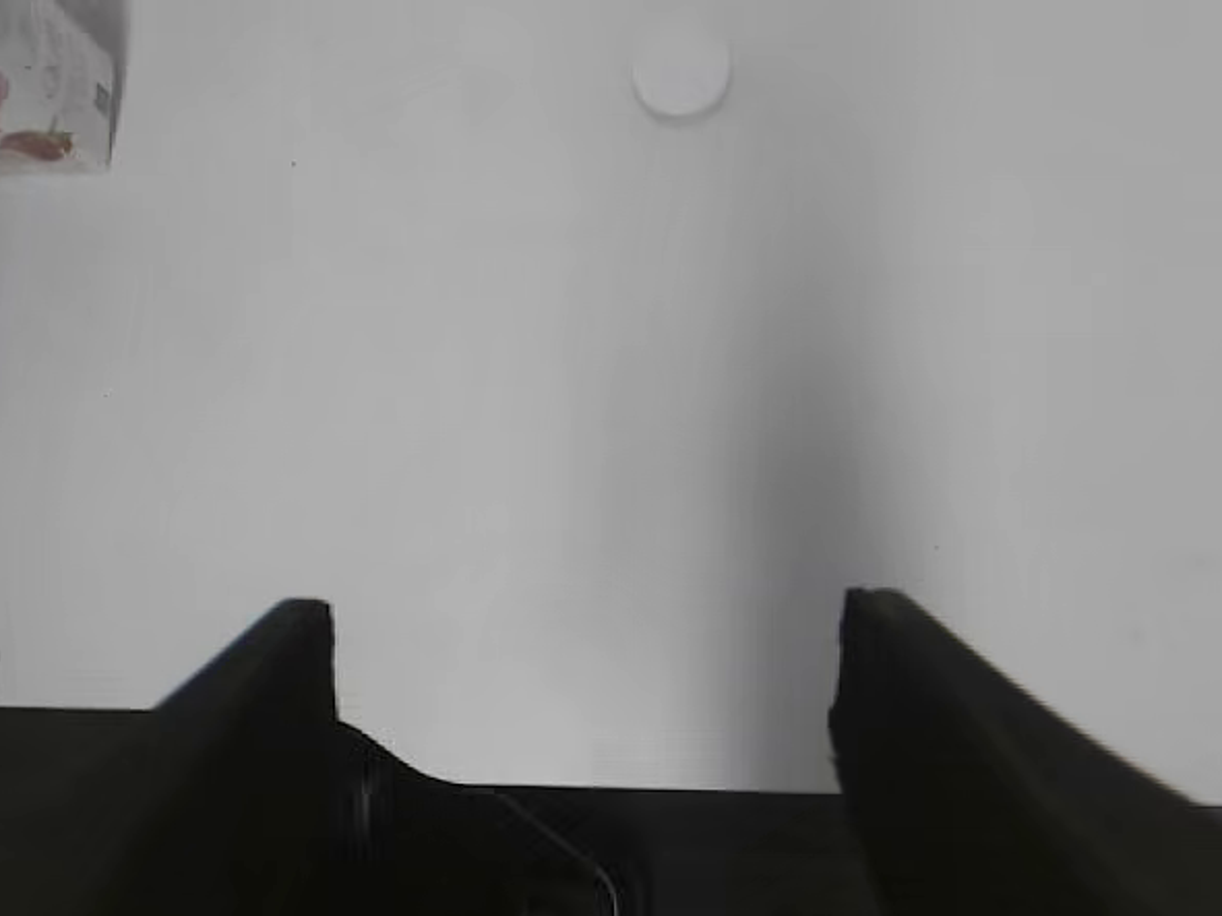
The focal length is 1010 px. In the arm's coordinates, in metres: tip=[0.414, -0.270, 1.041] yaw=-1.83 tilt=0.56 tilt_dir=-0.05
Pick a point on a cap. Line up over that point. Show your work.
Cap: at (683, 75)
Spot straight below the gripper: (662, 606)
Error right in the picture ≈ 0.011 m
Error up in the picture ≈ 0.209 m
Picture right, in the arm's axes = (cos(yaw), sin(yaw)) = (cos(-1.83), sin(-1.83)) = (-0.256, -0.967)
Picture up, in the arm's axes = (-sin(yaw), cos(yaw)) = (0.967, -0.256)
Move = error right × picture right + error up × picture up = 0.011 × (-0.256, -0.967) + 0.209 × (0.967, -0.256) = (0.199, -0.064) m
Target = tip + move = (0.414, -0.270) + (0.199, -0.064) = (0.613, -0.334) m
Length of the move = √(0.199² + (-0.064)²) = 0.209 m
Lined up before moving (within 0.02 m)? 0.209 ≥ 0.02, so no
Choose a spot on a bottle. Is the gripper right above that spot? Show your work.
Bottle: at (25, 85)
Spot straight below the gripper: (662, 606)
Error right in the picture ≈ -0.226 m
Error up in the picture ≈ 0.189 m
Picture right, in the arm's axes = (cos(yaw), sin(yaw)) = (cos(-1.83), sin(-1.83)) = (-0.256, -0.967)
Picture up, in the arm's axes = (-sin(yaw), cos(yaw)) = (0.967, -0.256)
Move = error right × picture right + error up × picture up = -0.226 × (-0.256, -0.967) + 0.189 × (0.967, -0.256) = (0.241, 0.170) m
Target = tip + move = (0.414, -0.270) + (0.241, 0.170) = (0.655, -0.100) m
Length of the move = √(0.241² + 0.170²) = 0.295 m
Lined up (within 0.02 m)? 0.295 ≥ 0.02, so no
